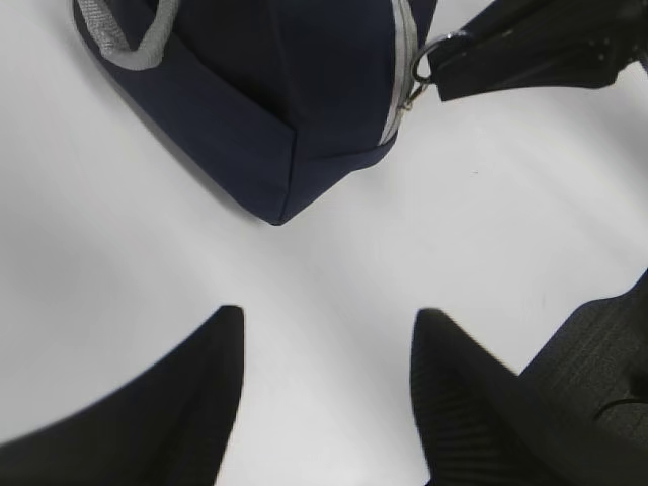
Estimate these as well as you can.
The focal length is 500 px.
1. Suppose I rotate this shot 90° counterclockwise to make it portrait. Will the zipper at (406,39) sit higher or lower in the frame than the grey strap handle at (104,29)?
Higher.
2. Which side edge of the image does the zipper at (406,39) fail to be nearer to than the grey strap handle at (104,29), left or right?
Left.
